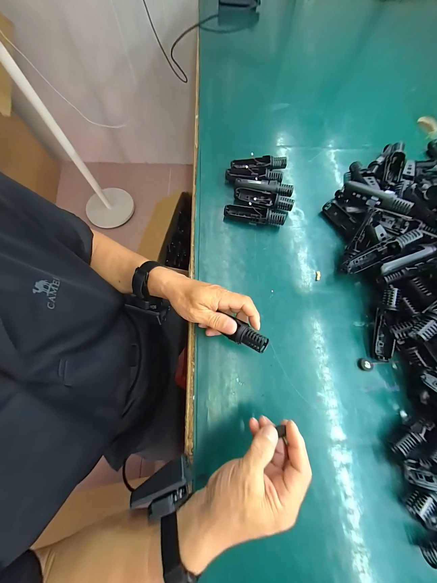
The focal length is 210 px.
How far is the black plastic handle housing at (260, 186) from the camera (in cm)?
44.6
